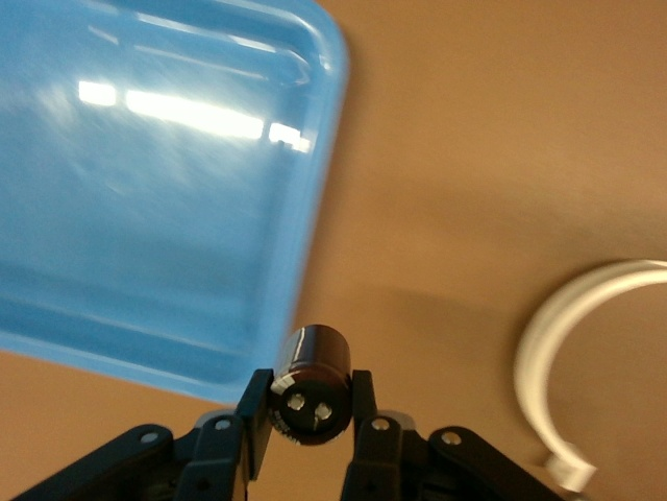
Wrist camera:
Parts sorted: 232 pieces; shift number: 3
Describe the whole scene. A black two-fingered gripper holds a dark cylindrical part with two metal terminals above a brown surface. A shiny blue plastic tray is at the upper left, and a white curved object lies at the right.
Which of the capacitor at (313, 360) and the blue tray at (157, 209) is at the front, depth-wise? capacitor
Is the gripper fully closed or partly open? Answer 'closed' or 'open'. Open
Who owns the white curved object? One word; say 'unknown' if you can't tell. Unknown
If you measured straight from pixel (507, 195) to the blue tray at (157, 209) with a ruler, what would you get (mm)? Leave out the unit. 243
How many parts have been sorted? 232 pieces
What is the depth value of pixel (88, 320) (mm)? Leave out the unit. 306
